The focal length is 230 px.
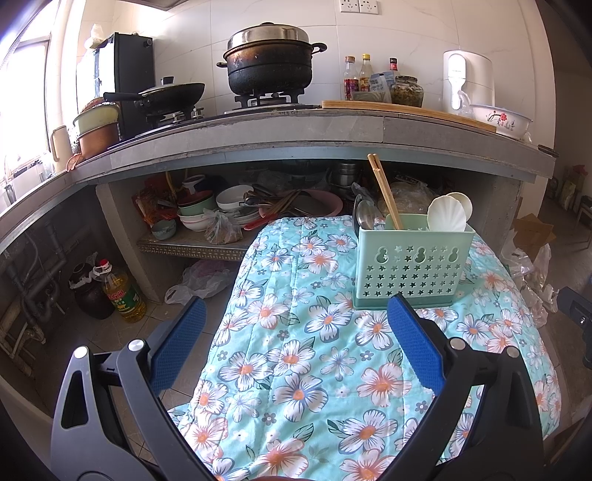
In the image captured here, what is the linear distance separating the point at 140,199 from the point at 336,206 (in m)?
0.842

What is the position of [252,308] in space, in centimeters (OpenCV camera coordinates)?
(-7.5, 12.4, 36.4)

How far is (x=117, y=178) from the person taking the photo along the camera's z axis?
59.9cm

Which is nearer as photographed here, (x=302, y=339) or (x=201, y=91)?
(x=302, y=339)

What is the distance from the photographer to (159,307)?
0.976 m

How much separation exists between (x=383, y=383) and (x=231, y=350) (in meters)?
0.221

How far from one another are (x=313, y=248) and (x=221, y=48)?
3.472 ft

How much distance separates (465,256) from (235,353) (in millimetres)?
380

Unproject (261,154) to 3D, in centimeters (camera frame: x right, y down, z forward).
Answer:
(-8.5, -18.9, 50.7)

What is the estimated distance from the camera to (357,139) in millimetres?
431

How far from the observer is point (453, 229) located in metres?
0.289

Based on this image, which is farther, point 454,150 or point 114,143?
point 114,143

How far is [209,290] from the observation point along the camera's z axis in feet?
3.320

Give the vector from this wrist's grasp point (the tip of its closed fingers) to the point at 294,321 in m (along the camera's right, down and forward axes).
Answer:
(-0.004, 0.100, 0.206)

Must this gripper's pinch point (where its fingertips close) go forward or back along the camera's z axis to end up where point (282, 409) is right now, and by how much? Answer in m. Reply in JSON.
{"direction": "forward", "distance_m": 0.085}

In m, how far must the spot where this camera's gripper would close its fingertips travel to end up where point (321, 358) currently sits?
0.205

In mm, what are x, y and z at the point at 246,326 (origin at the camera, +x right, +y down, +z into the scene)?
(-79, 143, 328)

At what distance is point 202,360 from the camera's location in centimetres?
73.9

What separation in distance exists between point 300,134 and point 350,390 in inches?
18.28

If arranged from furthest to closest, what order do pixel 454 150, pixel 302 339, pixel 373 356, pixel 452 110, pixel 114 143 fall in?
pixel 114 143 → pixel 452 110 → pixel 454 150 → pixel 302 339 → pixel 373 356

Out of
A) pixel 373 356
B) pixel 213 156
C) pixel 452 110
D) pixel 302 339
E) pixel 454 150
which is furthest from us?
pixel 452 110

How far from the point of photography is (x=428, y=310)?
1.056ft

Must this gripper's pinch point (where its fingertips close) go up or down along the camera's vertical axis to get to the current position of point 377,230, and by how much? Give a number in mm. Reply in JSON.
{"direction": "up", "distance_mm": 41}

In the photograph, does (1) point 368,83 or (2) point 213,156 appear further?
(1) point 368,83

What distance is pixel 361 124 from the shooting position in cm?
41.4

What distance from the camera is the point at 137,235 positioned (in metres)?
0.839

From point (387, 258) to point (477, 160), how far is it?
37.7 centimetres
